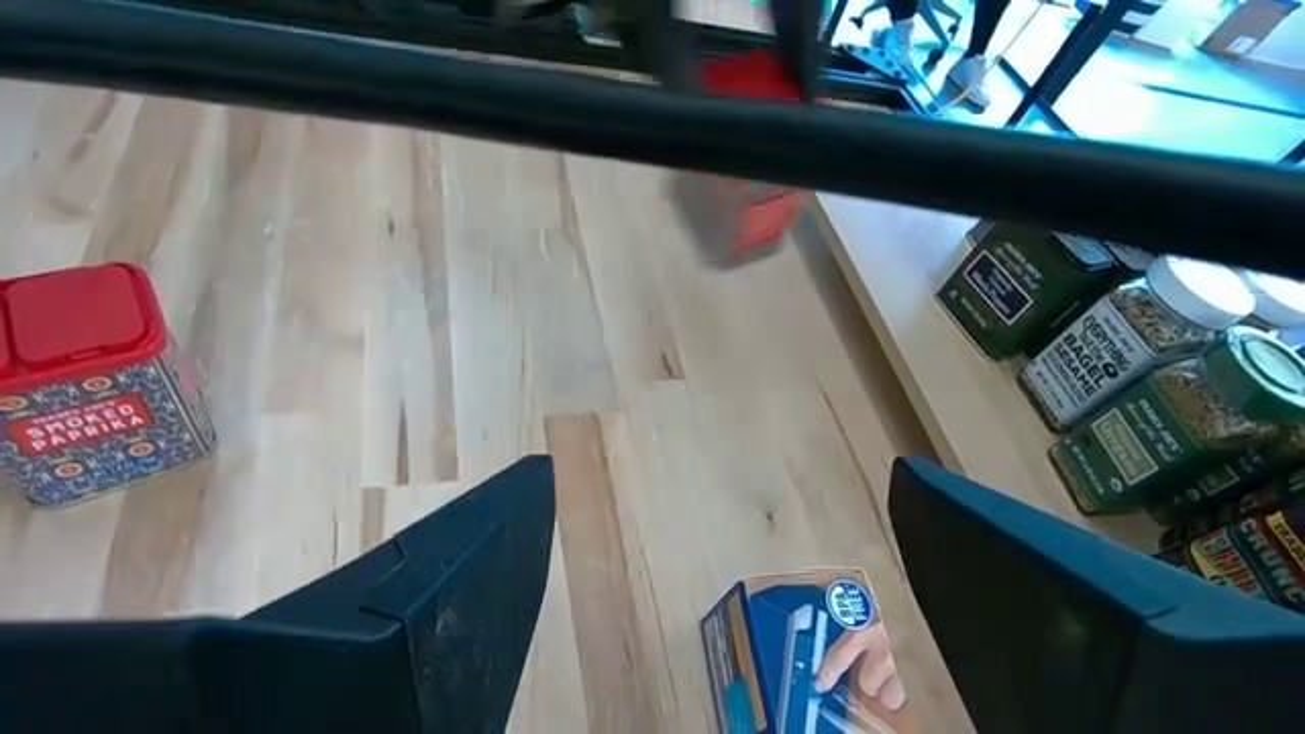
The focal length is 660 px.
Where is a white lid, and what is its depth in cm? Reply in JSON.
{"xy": [1197, 286], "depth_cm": 30.6}
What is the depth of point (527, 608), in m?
0.09
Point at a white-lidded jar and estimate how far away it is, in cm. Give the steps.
Pixel: (1163, 317)
Edge pixels: (1104, 296), (1155, 365)
Span in pixels = √((1155 − 1104)² + (365 − 296)²) = 86 px
True span ≈ 4.2 cm
Depth = focal length × true span ÷ span in pixels = 660 × 4.2 ÷ 86 = 32.2 cm
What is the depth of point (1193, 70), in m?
3.49
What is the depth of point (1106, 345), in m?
0.34
